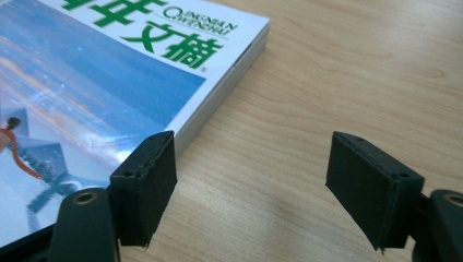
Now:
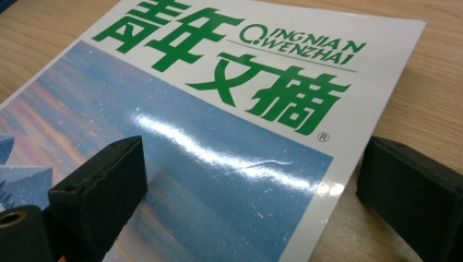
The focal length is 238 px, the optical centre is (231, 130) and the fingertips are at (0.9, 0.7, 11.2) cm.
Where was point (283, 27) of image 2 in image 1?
[192, 11]
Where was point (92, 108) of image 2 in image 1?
[37, 44]
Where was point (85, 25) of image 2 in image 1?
out of view
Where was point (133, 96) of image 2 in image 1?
[76, 40]
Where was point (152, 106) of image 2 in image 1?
[92, 48]
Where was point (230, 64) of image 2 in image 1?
[154, 29]
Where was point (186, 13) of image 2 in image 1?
out of view
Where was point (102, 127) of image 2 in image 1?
[47, 57]
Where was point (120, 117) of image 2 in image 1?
[64, 52]
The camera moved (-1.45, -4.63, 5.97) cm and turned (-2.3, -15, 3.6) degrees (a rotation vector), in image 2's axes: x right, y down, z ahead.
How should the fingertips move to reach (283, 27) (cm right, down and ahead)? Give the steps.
In image 1: (192, 11)
Lens distortion: small
Without the rotation = (192, 11) rotated by (2.3, 15, -3.6) degrees = (247, 1)
Disparity in x = 247 − 283 = -36 px
Pixels from centre = 247 − 231 = 16 px
Depth = (focal length × move right − pixels from centre × move ahead) / disparity = (238 × (-1.45) − 16 × 5.97) / (-36) = (-345.1 − 95.52) / (-36) = -440.62 / (-36) = 12.2 cm
Right of the camera = (x − centre x) × depth / focal length = (283 − 231) × 12.2 / 238 = 2.7 cm
Down from the camera = (y − centre y) × depth / focal length = (27 − 130) × 12.2 / 238 = -5.3 cm
Offset = (right, down, depth) − fingertips = (2.7, -5.3, 12.2) − (0.9, 0.7, 11.2) = (1.8, -6.0, 1.0) cm
Between the fingers? no
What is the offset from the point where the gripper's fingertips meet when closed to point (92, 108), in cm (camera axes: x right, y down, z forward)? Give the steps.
In image 1: (37, 44)
Lens distortion: small
Without the rotation = (37, 44) rotated by (2.3, 15, -3.6) degrees = (118, 56)
Disparity in y = 56 − 108 = -52 px
Pixels from centre = 56 − 130 = -74 px
Depth = (focal length × move down − pixels from centre × move ahead) / disparity = (238 × (-4.63) − (-74) × 5.97) / (-52) = (-1101.94 − (-441.78)) / (-52) = -660.16 / (-52) = 12.7 cm
Right of the camera = (x − centre x) × depth / focal length = (92 − 231) × 12.7 / 238 = -7.4 cm
Down from the camera = (y − centre y) × depth / focal length = (108 − 130) × 12.7 / 238 = -1.2 cm
Offset = (right, down, depth) − fingertips = (-7.4, -1.2, 12.7) − (0.9, 0.7, 11.2) = (-8.3, -1.9, 1.5) cm
Between the fingers? no
